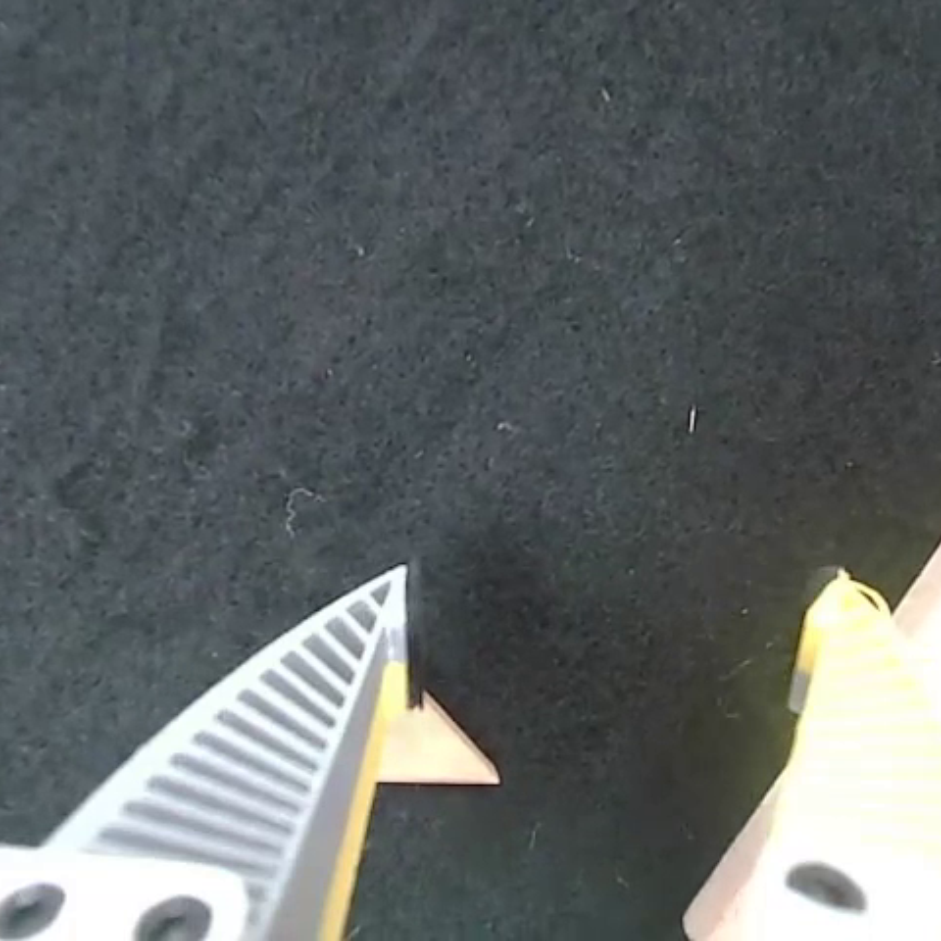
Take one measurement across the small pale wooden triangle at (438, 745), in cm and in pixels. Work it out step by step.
Real span ≈ 1.3 cm
Opposite edges: (437, 785), (440, 705)
Span in pixels = √((440 - 437)² + (785 - 705)²) = 80 px
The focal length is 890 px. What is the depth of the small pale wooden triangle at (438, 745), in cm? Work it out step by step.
Depth = focal length × real span / span in pixels = 890 × 1.3 / 80 = 14.5 cm
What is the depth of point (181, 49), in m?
0.139
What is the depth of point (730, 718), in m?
0.153
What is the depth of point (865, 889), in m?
0.066
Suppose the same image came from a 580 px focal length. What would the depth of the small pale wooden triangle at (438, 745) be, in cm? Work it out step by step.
Depth = focal length × real span / span in pixels = 580 × 1.3 / 80 = 9.4 cm
